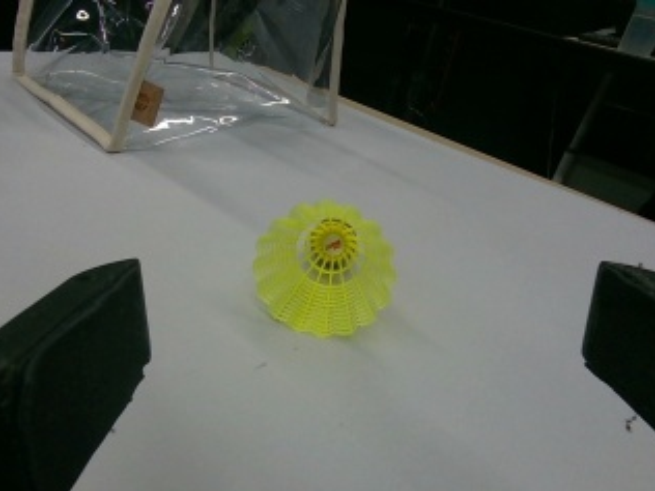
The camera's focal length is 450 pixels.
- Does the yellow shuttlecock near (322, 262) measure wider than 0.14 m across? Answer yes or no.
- no
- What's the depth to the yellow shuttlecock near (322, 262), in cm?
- About 24.2 cm from the camera.
